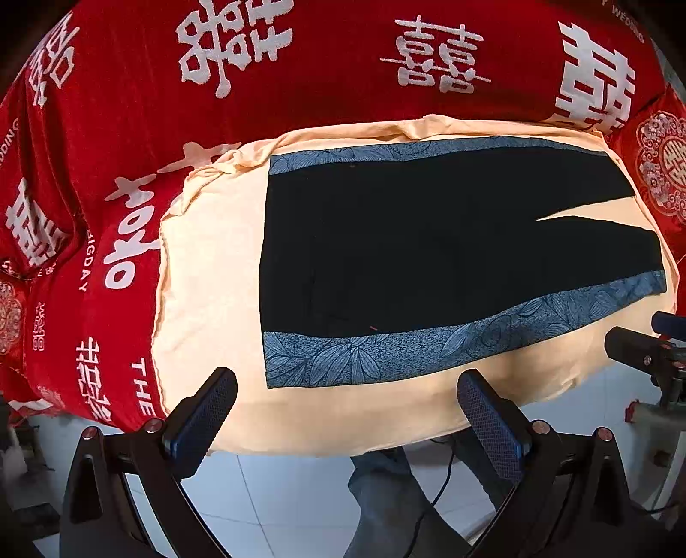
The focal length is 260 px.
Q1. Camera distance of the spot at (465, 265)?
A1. 0.308 meters

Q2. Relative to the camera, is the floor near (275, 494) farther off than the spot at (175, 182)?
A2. Yep

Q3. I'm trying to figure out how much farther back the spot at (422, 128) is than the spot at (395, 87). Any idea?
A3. 0.058 meters

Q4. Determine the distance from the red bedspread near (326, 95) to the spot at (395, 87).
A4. 0.117 meters

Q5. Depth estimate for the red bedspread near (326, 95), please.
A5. 0.343 meters

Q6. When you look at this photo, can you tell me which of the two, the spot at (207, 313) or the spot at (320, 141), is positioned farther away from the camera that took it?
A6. The spot at (320, 141)

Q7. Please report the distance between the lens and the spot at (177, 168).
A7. 0.408 meters

